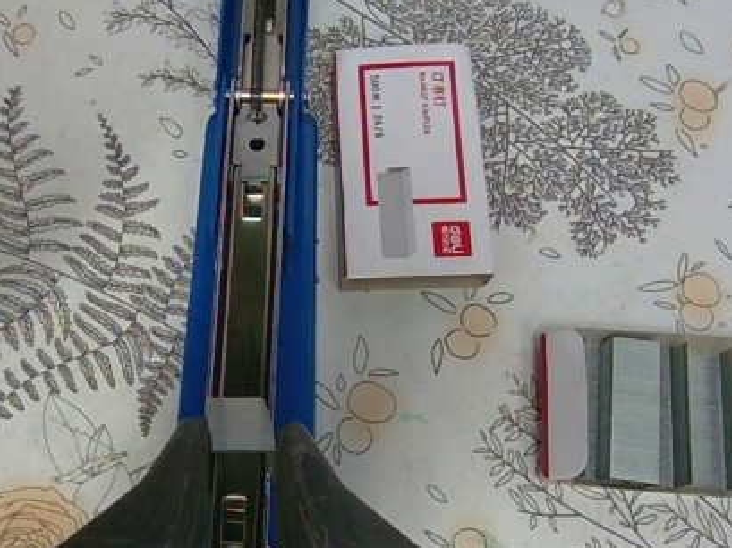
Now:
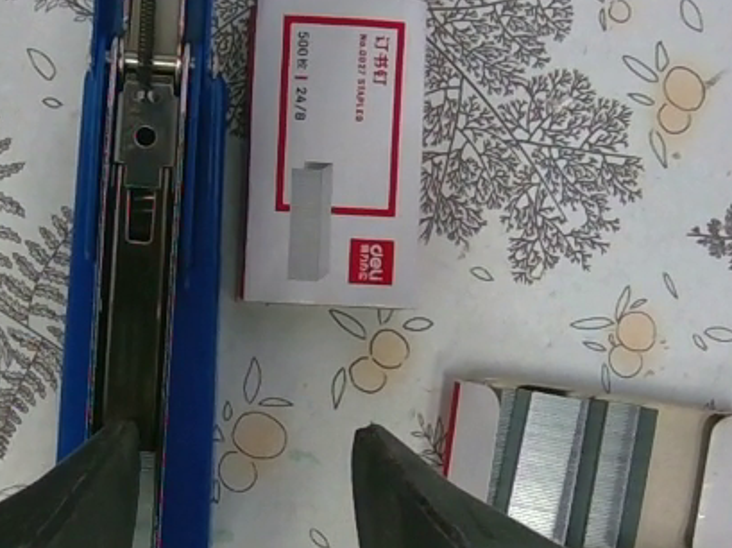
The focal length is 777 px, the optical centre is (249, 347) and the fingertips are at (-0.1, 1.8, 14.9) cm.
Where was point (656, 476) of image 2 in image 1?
out of view
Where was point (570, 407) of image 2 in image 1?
[651, 356]
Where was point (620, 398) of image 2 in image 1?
[698, 345]
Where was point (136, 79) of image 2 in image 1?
[249, 106]
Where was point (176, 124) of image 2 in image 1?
[280, 134]
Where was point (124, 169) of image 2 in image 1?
[240, 168]
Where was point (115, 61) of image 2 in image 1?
[232, 95]
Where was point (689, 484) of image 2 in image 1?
out of view
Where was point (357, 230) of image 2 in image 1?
[436, 215]
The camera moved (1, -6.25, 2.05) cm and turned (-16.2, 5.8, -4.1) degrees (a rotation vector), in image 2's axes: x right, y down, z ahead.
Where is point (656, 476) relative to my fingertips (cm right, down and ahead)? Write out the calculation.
Match in image 1: out of view, so can't triangulate
Estimated depth ≈ 18.4 cm
Right of the camera = (x - centre x) * depth / focal length = (656 - 249) * 18.4 / 777 = 9.6 cm
Down from the camera = (y - centre y) * depth / focal length = (476 - 347) * 18.4 / 777 = 3.1 cm
From the fingertips = (right, down, depth) - fingertips = (9.6, 3.1, 18.4) - (-0.1, 1.8, 14.9) = (9.7, 1.3, 3.5) cm
Between the fingers? no
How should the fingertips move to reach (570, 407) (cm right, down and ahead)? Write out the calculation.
Match in image 1: (651, 356)
Lens distortion: small
With the camera's turn undone = (651, 356) rotated by (16.2, -5.8, 4.1) degrees = (573, 162)
Shift in y = 162 - 407 = -245 px
Pixels from centre = 162 - 347 = -185 px
Depth = (focal length * move down - pixels from centre * move ahead) / shift = (777 * (-6.25) - (-185) * 2.05) / (-245) = (-4856.25 - (-379.25)) / (-245) = -4477 / (-245) = 18.3 cm
Right of the camera = (x - centre x) * depth / focal length = (570 - 249) * 18.3 / 777 = 7.6 cm
Down from the camera = (y - centre y) * depth / focal length = (407 - 347) * 18.3 / 777 = 1.4 cm
From the fingertips = (right, down, depth) - fingertips = (7.6, 1.4, 18.3) - (-0.1, 1.8, 14.9) = (7.7, -0.4, 3.4) cm
Between the fingers? no
